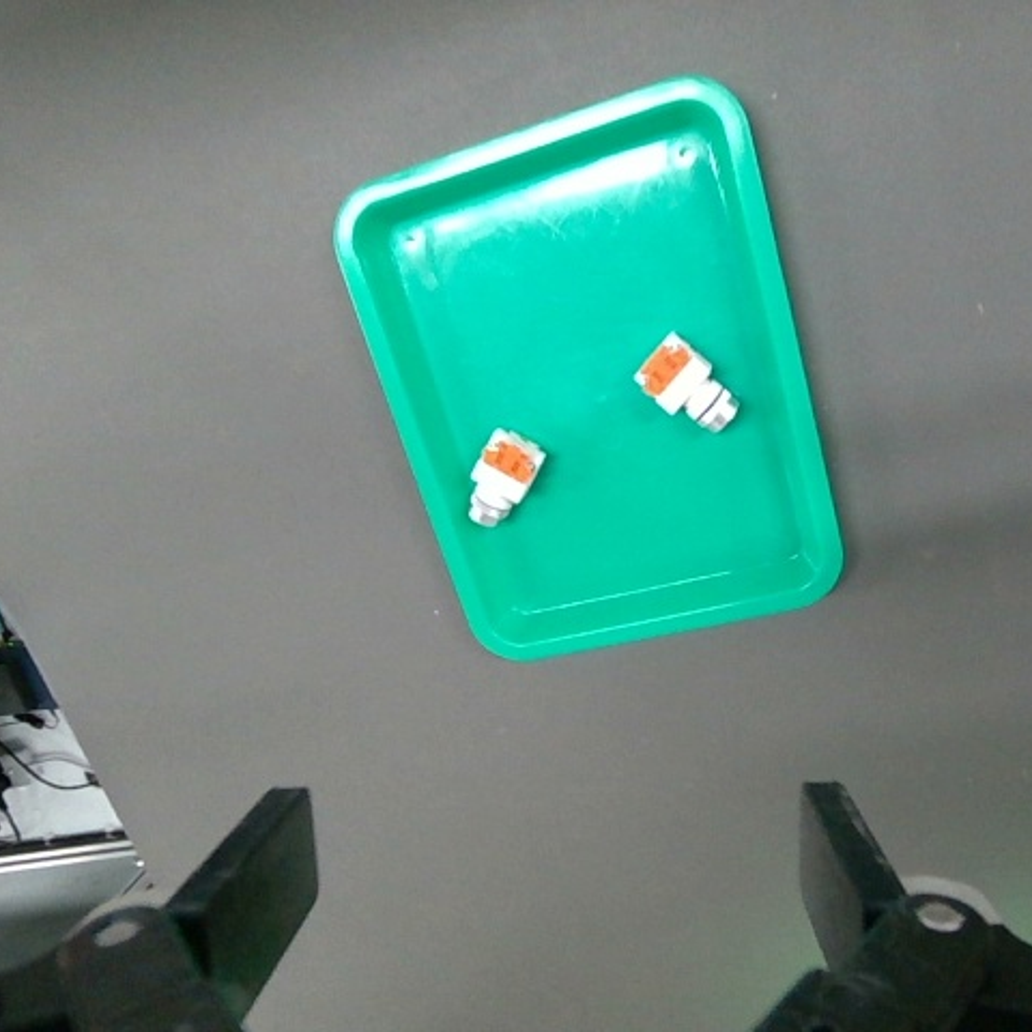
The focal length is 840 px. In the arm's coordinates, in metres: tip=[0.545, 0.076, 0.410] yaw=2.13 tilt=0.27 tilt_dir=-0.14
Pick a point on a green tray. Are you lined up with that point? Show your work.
Green tray: pixel (523, 267)
Where the gripper would land: (704, 439)
Error right in the image ≈ -0.117 m
Error up in the image ≈ 0.112 m
Image right, in the arm's axes = (cos(yaw), sin(yaw)) = (cos(2.13), sin(2.13)) = (-0.531, 0.848)
Image up, in the arm's axes = (-sin(yaw), cos(yaw)) = (-0.848, -0.531)
Move = error right * image right + error up * image up = -0.117 * (-0.531, 0.848) + 0.112 * (-0.848, -0.531) = (-0.033, -0.159) m
Target = tip + move = (0.545, 0.076) + (-0.033, -0.159) = (0.512, -0.083) m
Length of the move = sqrt((-0.033)^2 + (-0.159)^2) = 0.162 m
Lined up (within 0.02 m)? 0.162 >= 0.02, so no
